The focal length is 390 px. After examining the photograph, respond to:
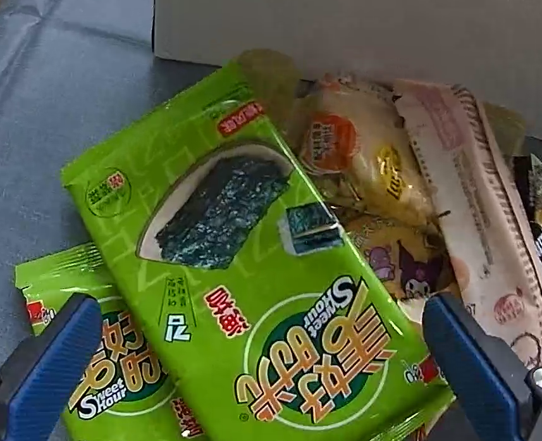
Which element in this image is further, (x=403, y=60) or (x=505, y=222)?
(x=403, y=60)

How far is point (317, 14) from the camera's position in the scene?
0.470 feet

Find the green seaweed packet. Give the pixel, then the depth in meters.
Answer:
(247, 270), 0.115 meters

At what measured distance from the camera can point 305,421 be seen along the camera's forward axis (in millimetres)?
105

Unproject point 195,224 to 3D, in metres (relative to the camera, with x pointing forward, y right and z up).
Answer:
(0.119, -0.023, -0.002)

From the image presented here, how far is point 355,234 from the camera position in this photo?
0.15 metres

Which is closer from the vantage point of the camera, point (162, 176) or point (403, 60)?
point (162, 176)

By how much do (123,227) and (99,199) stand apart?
14mm

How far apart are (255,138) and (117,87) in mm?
82

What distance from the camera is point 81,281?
0.12 meters

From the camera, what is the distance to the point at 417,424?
102 millimetres

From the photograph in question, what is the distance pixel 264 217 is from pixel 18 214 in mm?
102

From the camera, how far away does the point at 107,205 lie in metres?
0.12

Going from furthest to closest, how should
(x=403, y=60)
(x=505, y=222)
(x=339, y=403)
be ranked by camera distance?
1. (x=403, y=60)
2. (x=505, y=222)
3. (x=339, y=403)

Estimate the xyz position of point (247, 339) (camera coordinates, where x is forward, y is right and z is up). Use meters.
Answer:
(0.111, -0.007, -0.035)

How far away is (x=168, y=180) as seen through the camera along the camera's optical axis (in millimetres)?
122

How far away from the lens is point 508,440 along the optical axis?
0.06 meters

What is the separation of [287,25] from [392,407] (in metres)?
0.15
